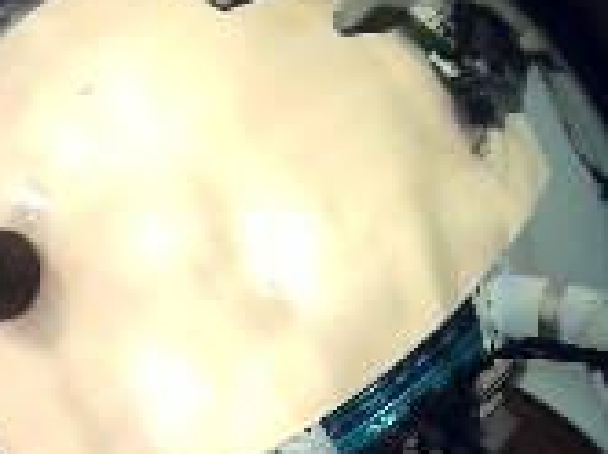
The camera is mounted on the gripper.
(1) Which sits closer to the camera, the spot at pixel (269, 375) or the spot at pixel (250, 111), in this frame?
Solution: spot at pixel (269, 375)
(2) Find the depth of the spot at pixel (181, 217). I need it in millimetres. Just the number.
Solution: 288
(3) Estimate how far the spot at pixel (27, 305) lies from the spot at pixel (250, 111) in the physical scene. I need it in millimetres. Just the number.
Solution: 352
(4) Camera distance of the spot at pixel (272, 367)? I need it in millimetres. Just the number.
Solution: 291
